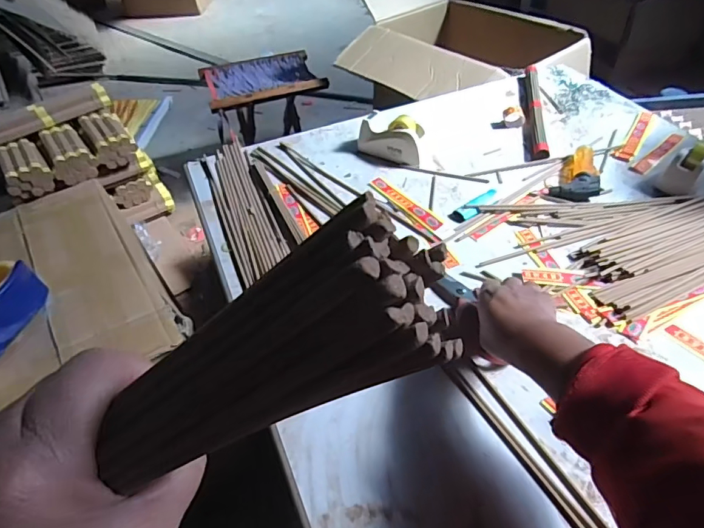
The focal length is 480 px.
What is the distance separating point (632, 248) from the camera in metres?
0.575

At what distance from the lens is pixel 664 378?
30.7cm

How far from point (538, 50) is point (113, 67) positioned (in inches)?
68.49

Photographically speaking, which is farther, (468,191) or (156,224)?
(156,224)

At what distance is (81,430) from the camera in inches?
5.46

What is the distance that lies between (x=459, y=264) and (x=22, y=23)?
163.5cm

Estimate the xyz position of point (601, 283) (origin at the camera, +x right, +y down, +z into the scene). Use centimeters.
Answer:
(29.9, 2.3, 56.1)

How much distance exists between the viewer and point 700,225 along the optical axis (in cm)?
59.6

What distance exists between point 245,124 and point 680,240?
115.4cm

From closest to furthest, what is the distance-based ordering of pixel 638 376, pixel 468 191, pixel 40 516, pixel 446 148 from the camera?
pixel 40 516, pixel 638 376, pixel 468 191, pixel 446 148

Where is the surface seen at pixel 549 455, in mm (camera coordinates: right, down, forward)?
(180, 174, 428)

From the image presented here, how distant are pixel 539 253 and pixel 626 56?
1483 millimetres

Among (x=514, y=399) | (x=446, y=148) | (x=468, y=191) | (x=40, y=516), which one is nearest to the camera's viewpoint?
(x=40, y=516)

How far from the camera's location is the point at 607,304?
0.537 meters

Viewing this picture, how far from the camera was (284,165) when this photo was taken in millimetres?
770

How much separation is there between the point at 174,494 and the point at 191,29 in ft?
8.536

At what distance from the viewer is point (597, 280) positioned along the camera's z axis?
22.22 inches

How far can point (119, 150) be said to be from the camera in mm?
1172

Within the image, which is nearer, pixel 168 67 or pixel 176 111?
pixel 176 111

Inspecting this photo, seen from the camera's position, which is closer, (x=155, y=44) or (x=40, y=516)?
(x=40, y=516)

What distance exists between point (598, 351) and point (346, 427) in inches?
9.43

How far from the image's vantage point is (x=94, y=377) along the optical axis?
14.6cm

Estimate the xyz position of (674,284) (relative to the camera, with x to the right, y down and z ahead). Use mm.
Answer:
(374, 24, 542)
